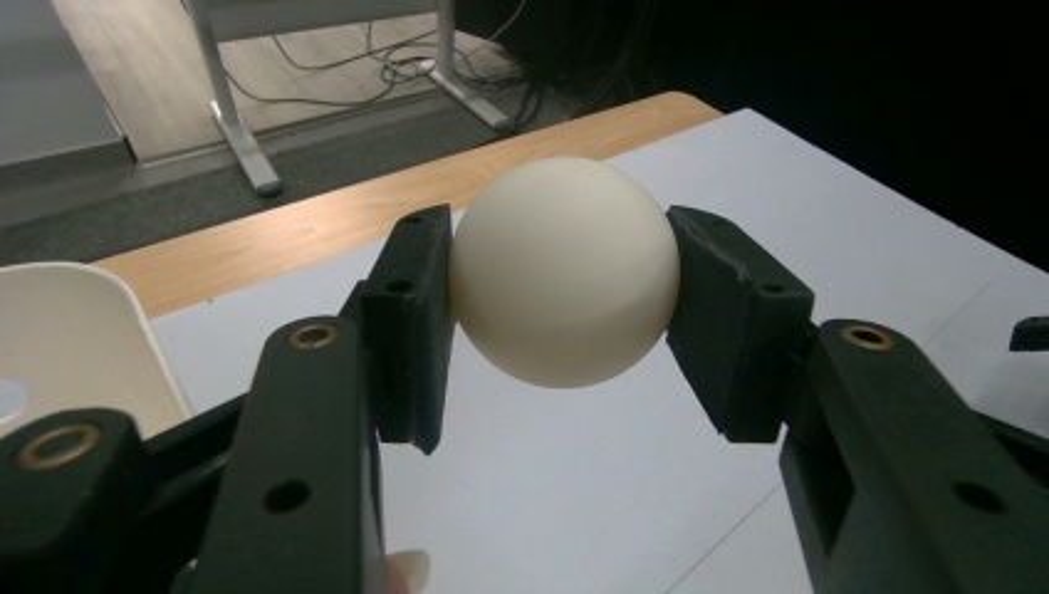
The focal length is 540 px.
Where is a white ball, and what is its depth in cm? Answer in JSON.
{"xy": [562, 266], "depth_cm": 9.7}
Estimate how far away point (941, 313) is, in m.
0.426
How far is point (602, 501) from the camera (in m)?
0.286
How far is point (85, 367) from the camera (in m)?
0.194
